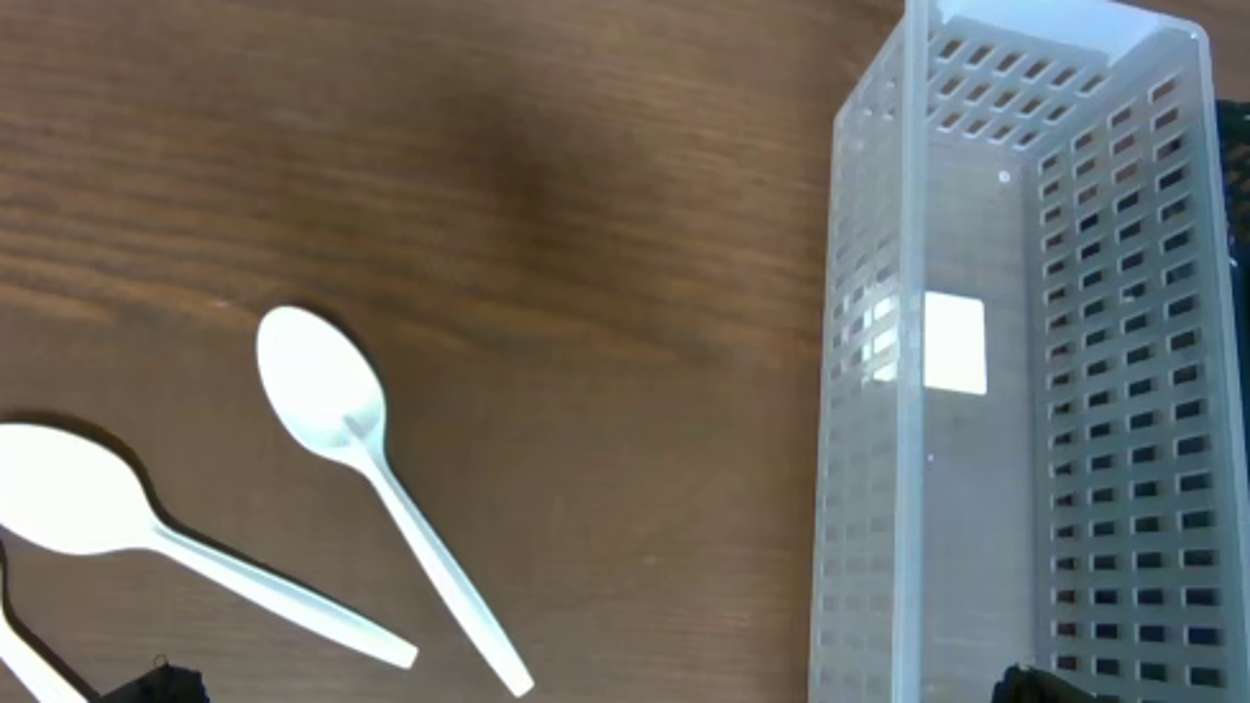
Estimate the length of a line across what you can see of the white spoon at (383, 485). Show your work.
Physical size ≈ 17.0 cm
Edge pixels: (273, 310), (512, 691)
Size in pixels = sqrt((512 - 273)^2 + (691 - 310)^2) = 450 px
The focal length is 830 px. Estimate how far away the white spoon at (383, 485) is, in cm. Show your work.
Depth = focal length * physical size / size in pixels = 830 * 17.0 / 450 = 31.4 cm
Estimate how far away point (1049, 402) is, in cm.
37.1
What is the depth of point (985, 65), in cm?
35.1
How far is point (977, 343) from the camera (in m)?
0.380
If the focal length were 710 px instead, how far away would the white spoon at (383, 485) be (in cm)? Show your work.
Depth = focal length * physical size / size in pixels = 710 * 17.0 / 450 = 26.8 cm
